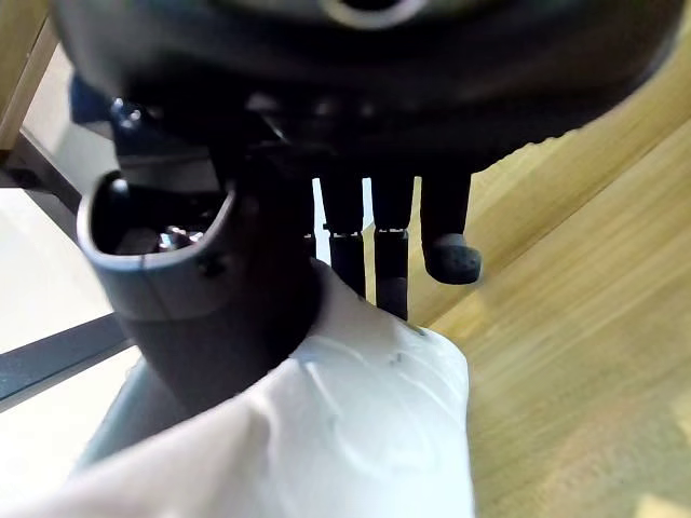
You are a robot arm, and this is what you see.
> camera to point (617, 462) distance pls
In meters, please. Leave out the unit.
0.073
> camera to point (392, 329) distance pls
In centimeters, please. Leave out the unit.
7.8
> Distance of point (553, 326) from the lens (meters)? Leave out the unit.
0.107
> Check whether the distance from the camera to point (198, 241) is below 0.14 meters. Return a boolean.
true
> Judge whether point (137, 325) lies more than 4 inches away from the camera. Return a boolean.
false
